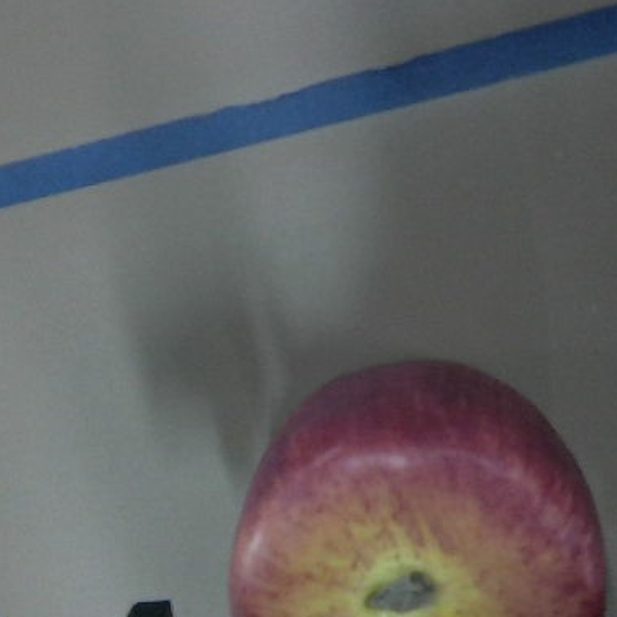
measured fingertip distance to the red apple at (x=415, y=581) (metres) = 0.035
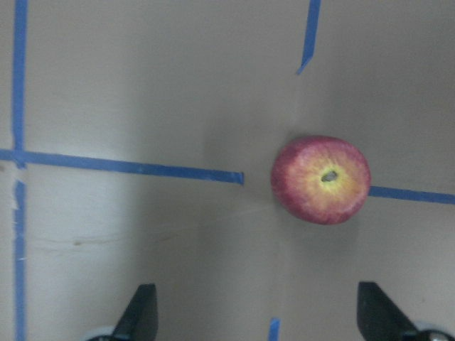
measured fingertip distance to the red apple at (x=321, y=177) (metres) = 0.114
